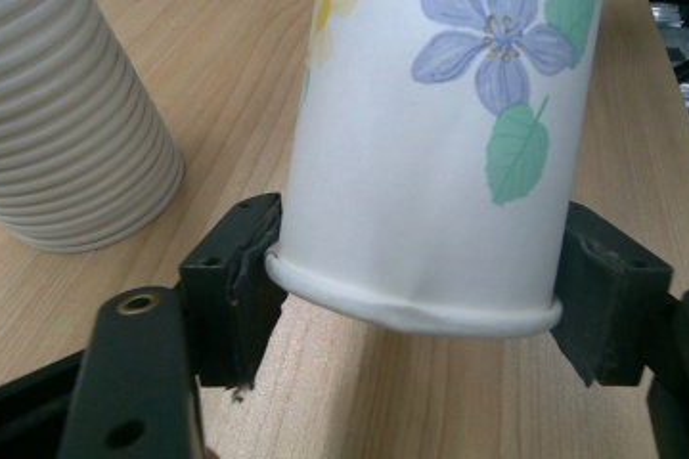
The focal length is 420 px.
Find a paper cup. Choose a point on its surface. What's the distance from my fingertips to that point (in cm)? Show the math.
Where the fingertips would meet: pixel (416, 257), depth ≈ 11.4 cm
Paper cup: pixel (418, 245), depth ≈ 6.5 cm
Ahead = object depth - fingertip depth = 6.5 - 11.4 = -4.9 cm
Right of the fingertips ≈ -0.4 cm
Down from the fingertips ≈ -0.5 cm
Total distance = √(ahead² + right² + down²) = √((-4.9)² + (-0.4)² + (-0.5)²) = 4.9 cm
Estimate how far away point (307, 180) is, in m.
0.072
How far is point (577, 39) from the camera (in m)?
0.065
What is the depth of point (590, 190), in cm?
17.9
